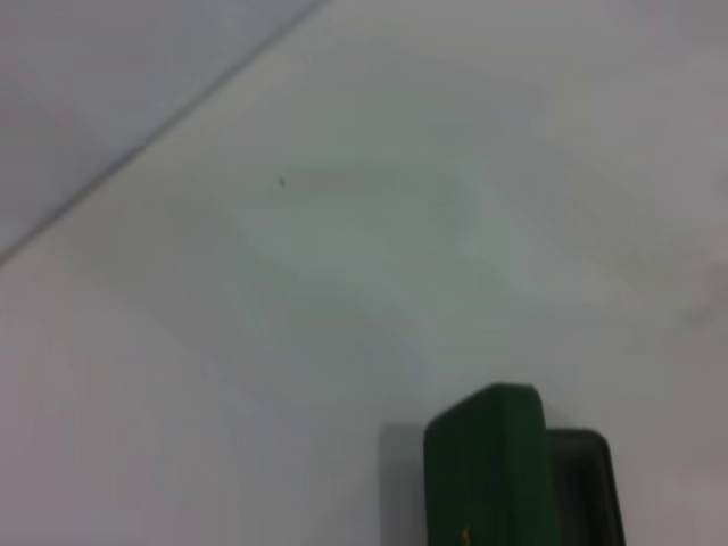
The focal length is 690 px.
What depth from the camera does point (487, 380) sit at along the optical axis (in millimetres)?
324

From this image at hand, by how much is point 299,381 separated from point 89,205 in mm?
143

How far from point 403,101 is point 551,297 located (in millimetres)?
142

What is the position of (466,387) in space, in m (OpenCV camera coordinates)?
(0.051, 0.052, 0.322)

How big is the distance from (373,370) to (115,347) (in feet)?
0.391

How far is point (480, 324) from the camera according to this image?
338 mm

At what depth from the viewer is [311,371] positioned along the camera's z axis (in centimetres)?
32.1

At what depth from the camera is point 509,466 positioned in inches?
8.75

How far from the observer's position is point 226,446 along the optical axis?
302mm

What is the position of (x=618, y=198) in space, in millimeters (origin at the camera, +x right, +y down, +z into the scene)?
(142, -42, 379)

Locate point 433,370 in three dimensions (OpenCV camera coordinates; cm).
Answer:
(3.7, 4.4, 32.5)

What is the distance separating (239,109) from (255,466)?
199mm

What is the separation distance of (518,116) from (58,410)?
286 mm

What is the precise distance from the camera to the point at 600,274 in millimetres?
356

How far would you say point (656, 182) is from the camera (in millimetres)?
385

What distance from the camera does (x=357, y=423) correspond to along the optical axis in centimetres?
31.1

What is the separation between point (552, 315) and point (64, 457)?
0.761 ft

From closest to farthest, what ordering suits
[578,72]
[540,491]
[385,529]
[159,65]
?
[540,491]
[385,529]
[159,65]
[578,72]

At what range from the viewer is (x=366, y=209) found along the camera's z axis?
36.5 cm

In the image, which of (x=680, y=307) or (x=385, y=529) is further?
(x=680, y=307)

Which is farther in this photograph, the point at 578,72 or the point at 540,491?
the point at 578,72

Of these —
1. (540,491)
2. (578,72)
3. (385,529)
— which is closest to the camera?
(540,491)

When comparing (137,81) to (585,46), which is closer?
(137,81)
